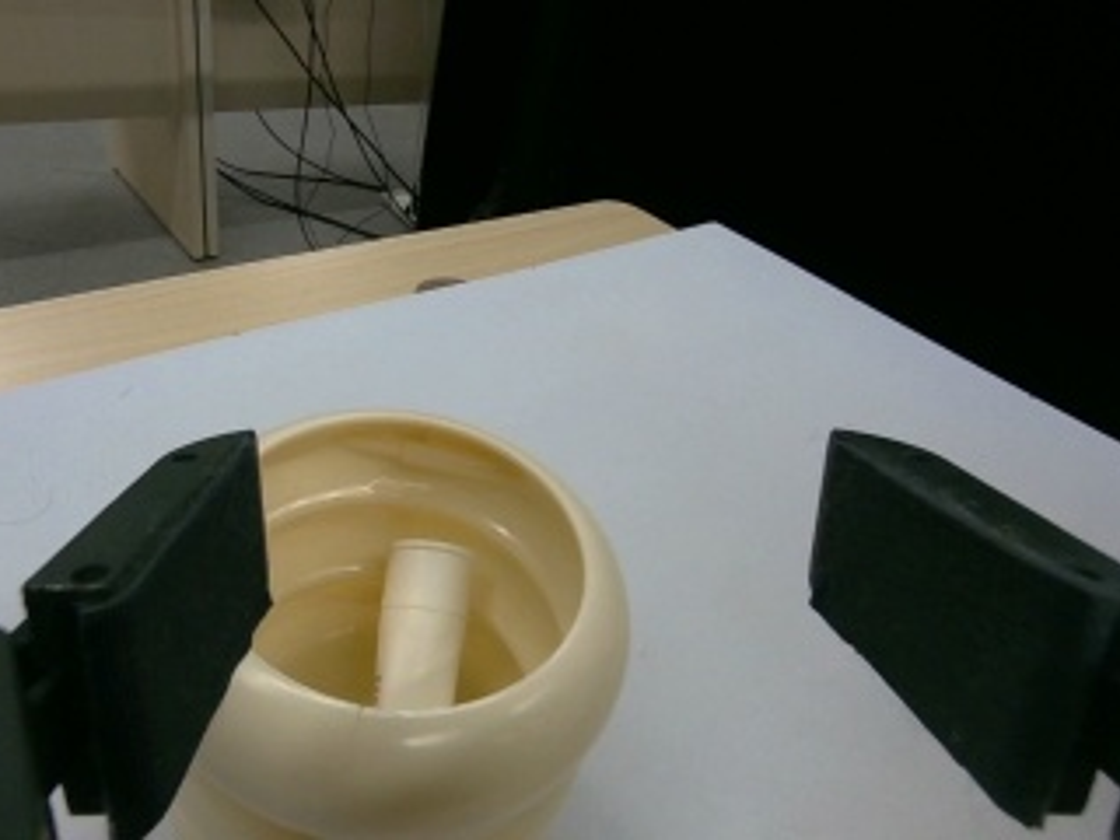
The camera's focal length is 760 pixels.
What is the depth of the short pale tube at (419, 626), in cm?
19.9
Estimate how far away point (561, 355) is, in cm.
41.5
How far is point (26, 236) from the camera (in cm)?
173.4
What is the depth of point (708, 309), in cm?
48.5
